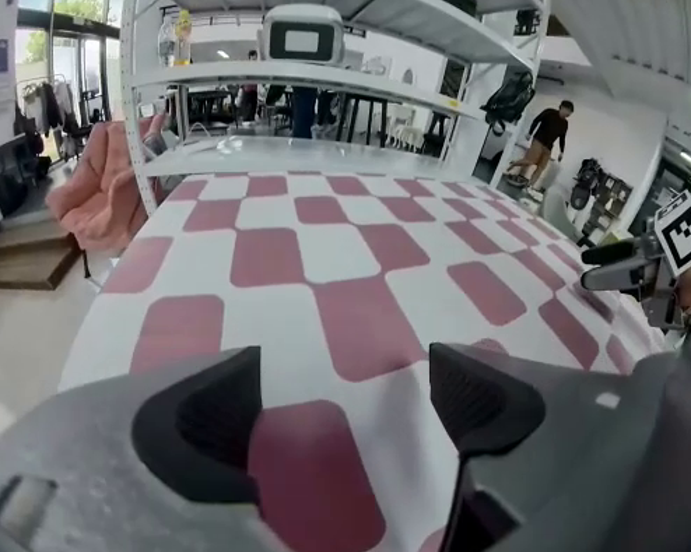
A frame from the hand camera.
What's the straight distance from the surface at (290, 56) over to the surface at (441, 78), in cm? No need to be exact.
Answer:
365
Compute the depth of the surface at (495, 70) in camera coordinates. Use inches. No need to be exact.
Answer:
35
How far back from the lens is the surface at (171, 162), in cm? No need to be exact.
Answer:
66
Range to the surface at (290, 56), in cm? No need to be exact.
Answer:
51
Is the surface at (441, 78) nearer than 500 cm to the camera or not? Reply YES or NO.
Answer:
YES
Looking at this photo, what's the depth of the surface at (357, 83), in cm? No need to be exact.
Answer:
61
